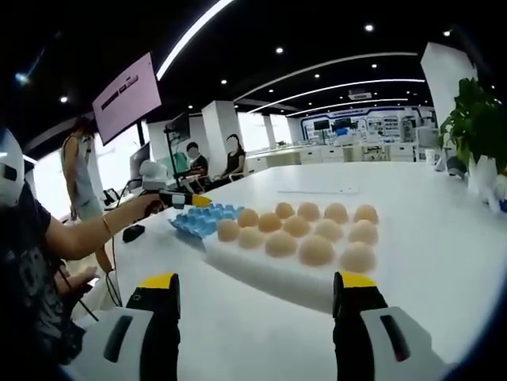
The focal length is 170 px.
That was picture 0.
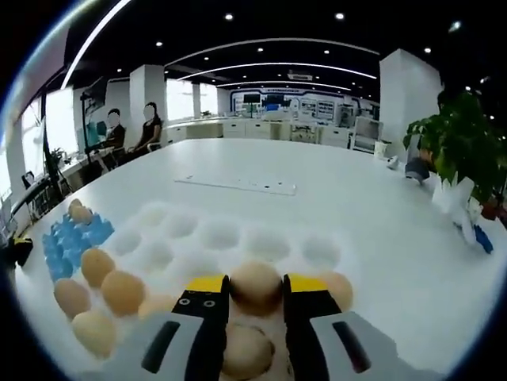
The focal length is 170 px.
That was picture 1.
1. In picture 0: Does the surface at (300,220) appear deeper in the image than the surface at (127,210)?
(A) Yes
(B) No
B
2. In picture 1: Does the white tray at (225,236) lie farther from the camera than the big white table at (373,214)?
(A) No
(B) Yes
A
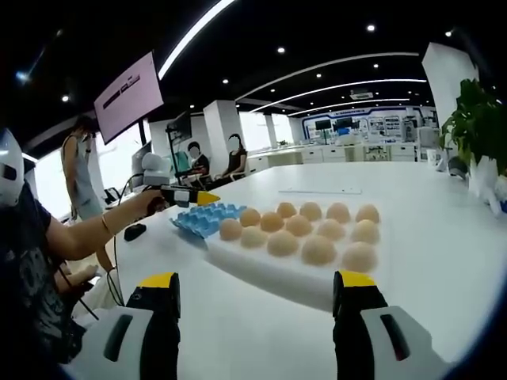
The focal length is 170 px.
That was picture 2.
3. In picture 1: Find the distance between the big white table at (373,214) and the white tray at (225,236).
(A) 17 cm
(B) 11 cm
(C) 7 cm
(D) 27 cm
D
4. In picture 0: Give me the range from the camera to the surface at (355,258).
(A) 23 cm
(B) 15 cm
B
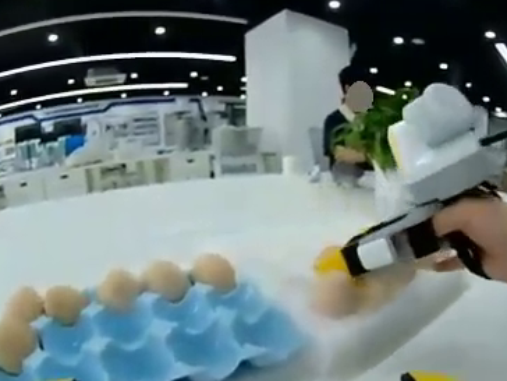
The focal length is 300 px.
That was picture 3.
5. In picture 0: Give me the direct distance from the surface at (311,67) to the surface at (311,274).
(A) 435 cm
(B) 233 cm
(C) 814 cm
A
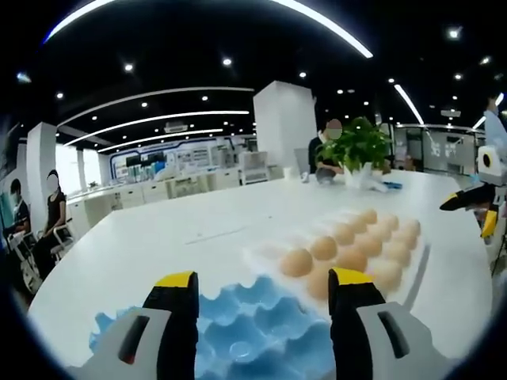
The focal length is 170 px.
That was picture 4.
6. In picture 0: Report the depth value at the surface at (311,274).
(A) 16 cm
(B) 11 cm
A
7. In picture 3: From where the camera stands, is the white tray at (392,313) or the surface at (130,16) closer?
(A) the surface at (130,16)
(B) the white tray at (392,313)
B
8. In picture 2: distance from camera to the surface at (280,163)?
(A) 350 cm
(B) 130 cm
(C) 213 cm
A
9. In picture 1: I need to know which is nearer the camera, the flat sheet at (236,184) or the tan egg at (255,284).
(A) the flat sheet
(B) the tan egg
B
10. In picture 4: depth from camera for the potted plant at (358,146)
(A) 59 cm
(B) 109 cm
A
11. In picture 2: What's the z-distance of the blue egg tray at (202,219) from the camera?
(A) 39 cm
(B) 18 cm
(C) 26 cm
A
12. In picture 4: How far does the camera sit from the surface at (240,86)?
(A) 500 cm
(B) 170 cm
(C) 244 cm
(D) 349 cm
D
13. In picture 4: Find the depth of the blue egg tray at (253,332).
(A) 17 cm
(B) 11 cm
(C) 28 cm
B
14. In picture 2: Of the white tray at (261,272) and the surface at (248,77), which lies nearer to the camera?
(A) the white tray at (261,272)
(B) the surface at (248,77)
A
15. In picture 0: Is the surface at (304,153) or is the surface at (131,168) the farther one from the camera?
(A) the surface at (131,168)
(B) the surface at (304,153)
B
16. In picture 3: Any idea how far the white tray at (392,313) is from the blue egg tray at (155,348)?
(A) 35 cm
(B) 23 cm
B
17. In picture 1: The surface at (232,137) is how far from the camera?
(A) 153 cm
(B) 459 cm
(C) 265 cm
C
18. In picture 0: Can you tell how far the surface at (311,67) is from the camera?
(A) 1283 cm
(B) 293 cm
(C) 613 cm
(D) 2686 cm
B
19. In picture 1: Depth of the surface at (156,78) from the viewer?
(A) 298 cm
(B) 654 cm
A
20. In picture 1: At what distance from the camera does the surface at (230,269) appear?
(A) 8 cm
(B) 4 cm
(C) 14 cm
C
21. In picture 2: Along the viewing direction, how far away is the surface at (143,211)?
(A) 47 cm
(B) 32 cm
B
